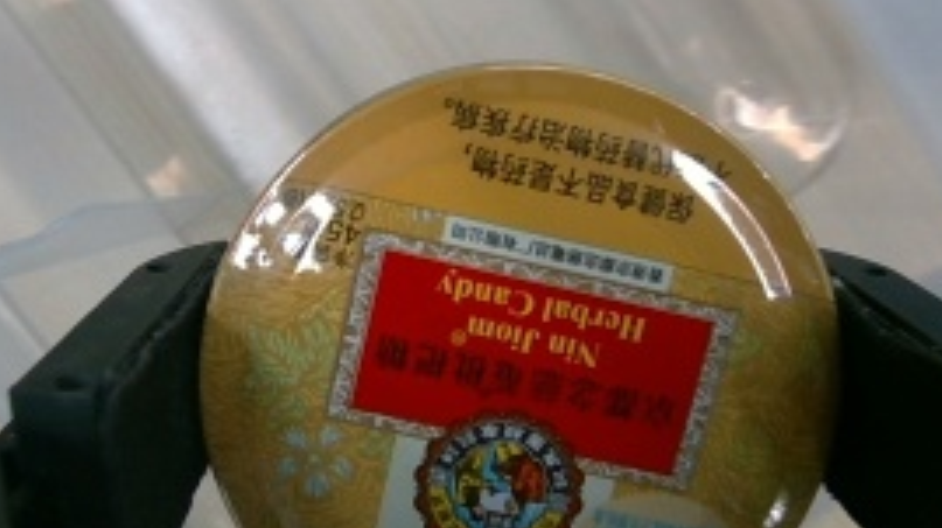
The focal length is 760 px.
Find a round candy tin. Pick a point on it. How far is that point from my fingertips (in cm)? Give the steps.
Where the fingertips would meet: pixel (500, 288), depth ≈ 11.2 cm
Round candy tin: pixel (516, 375), depth ≈ 7.1 cm
Forward = object depth - fingertip depth = 7.1 - 11.2 = -4.1 cm
Right of the fingertips ≈ -0.2 cm
Down from the fingertips ≈ 0.6 cm
Total distance = √(forward² + right² + down²) = √((-4.1)² + (-0.2)² + 0.6²) = 4.1 cm
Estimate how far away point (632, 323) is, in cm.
7.0
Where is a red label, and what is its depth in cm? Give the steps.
Pixel: (488, 340)
Opposite edges: (369, 328), (694, 398)
Apparent size = √((694 - 369)² + (398 - 328)²) = 332 px
Real size ≈ 3.1 cm
Depth = focal length × real size / apparent size = 760 × 3.1 / 332 = 7.1 cm
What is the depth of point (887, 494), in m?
0.072
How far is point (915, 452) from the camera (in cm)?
6.8
